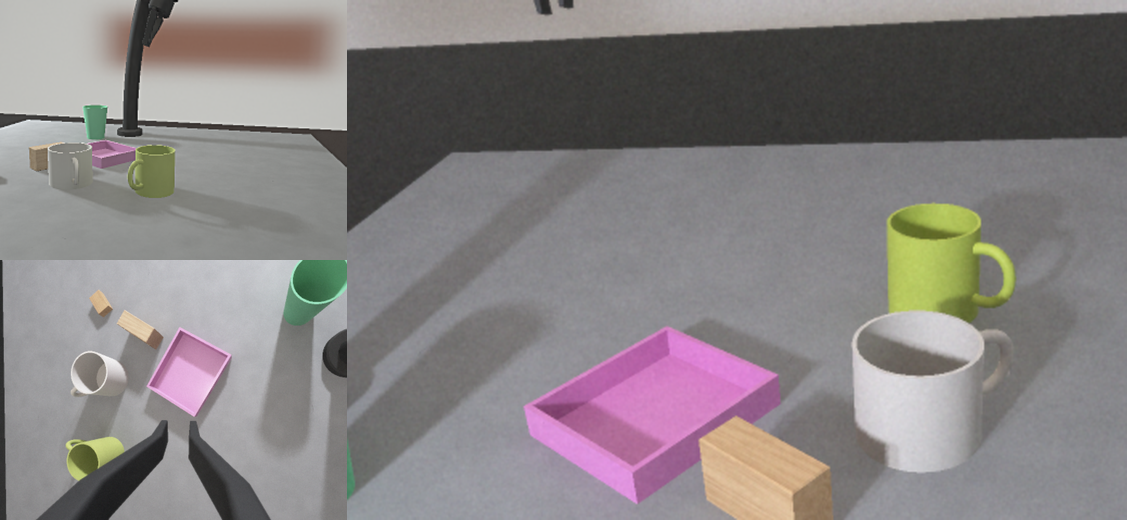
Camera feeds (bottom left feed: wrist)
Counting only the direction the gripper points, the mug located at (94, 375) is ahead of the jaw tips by 36 centimeters.
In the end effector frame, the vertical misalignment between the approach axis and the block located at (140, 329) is 8 centimeters up.
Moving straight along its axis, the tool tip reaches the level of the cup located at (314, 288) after 28 centimeters.
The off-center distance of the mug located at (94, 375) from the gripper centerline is 24 centimeters to the left.
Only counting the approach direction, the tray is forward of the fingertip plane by 32 centimeters.
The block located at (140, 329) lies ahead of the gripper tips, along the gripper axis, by 32 centimeters.
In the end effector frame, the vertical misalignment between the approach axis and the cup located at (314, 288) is 15 centimeters up.
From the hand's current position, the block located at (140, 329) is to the left.
